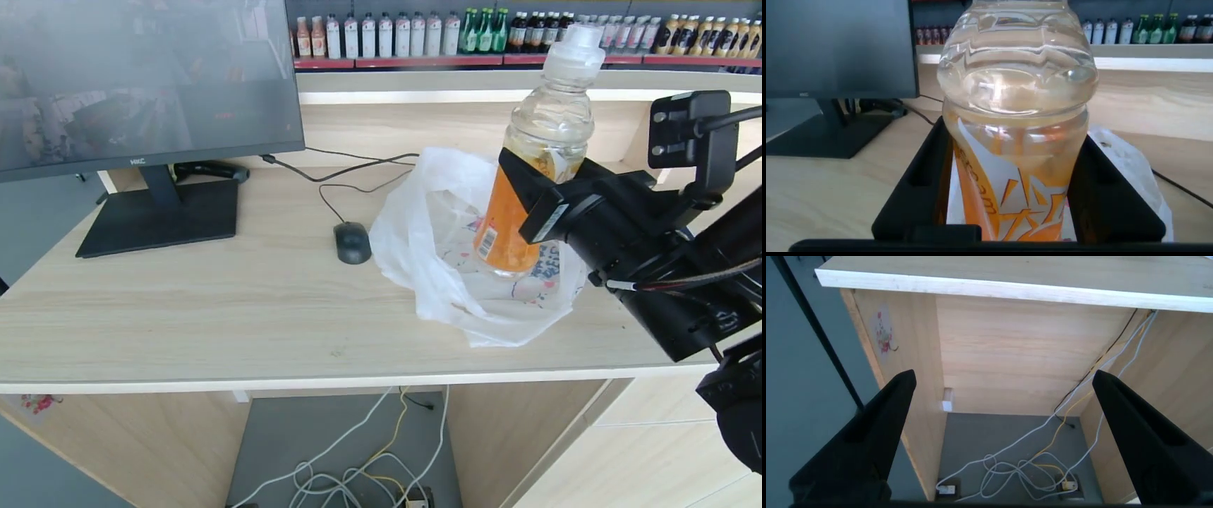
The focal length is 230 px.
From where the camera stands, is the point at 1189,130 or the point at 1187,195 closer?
the point at 1187,195

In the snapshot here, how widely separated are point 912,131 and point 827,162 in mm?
181

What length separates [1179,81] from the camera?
0.427 m

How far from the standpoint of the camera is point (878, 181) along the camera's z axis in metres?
0.403

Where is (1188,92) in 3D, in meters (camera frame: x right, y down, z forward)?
(0.379, -0.064, 0.429)

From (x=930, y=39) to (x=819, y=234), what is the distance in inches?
69.74

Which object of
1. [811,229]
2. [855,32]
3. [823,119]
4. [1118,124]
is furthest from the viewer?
[823,119]

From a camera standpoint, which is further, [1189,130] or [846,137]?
[846,137]

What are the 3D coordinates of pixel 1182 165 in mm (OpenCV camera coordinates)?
(335, 66, 392)

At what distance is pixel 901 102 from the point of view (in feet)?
2.142

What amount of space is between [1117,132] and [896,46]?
0.481 meters

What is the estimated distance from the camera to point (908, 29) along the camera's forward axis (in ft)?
1.374

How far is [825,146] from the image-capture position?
502 mm

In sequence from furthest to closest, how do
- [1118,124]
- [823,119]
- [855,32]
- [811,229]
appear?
[823,119], [1118,124], [855,32], [811,229]

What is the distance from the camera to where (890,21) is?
0.421 meters

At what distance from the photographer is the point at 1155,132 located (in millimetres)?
477

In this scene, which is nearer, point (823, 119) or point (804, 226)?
point (804, 226)

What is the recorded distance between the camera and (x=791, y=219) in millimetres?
339

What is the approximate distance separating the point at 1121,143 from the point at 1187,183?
133 mm

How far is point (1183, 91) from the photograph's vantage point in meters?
0.430

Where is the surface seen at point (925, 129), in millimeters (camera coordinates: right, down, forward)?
(-149, 6, 558)

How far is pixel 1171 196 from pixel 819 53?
2.227 ft

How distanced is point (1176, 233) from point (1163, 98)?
27.3 cm
